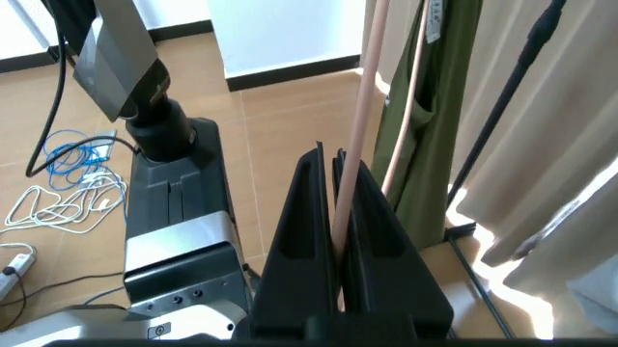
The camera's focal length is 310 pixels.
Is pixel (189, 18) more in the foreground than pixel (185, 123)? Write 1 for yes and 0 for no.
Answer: 0
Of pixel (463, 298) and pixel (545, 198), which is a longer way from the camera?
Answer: pixel (463, 298)
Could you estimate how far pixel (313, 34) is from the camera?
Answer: 5.7 feet
